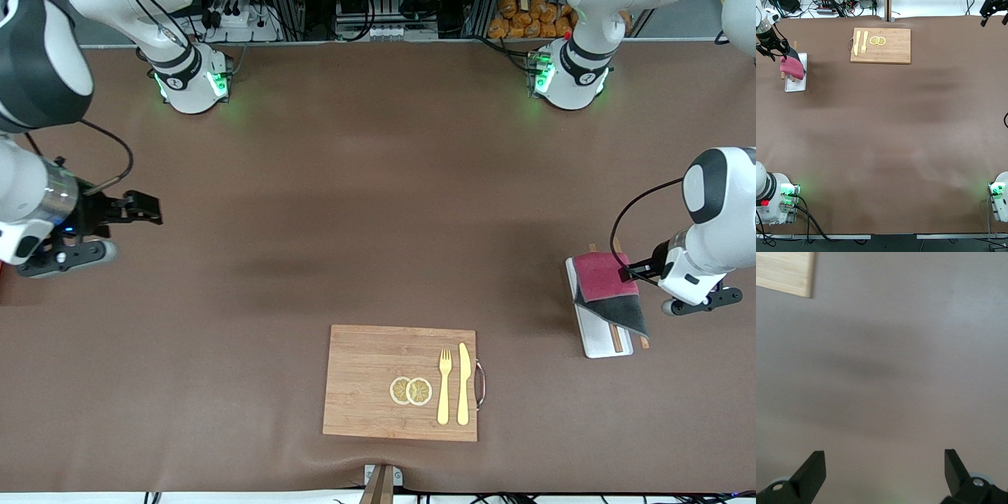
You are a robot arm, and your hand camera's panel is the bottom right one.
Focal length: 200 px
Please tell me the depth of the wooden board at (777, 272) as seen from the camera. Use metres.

~0.485 m

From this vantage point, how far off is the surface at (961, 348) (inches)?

~18.2 in

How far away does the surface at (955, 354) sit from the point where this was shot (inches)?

~18.5 in

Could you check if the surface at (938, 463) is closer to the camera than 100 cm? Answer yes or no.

Yes

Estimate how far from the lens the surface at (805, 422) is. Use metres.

~0.608 m

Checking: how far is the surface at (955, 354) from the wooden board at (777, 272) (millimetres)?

~453 mm

